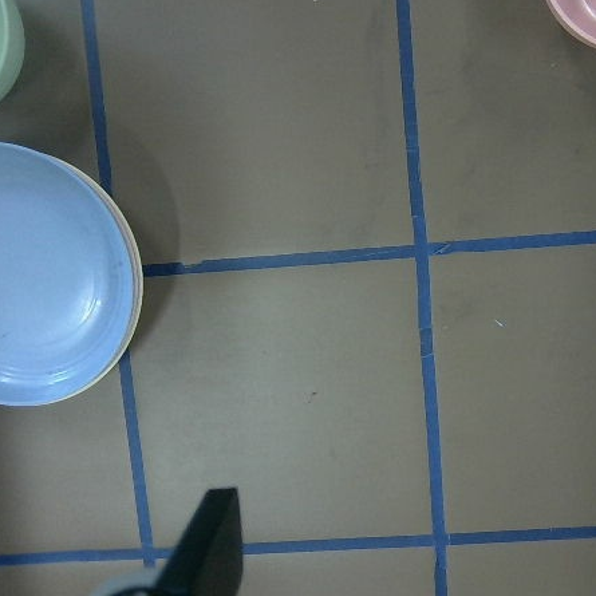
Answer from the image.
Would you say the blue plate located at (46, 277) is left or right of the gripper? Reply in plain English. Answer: The lateral correction needed for the blue plate located at (46, 277) is to the left.
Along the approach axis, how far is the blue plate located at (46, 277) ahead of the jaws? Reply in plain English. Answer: Moving straight along its axis, the tool tip reaches the level of the blue plate located at (46, 277) after 34.6 centimeters.
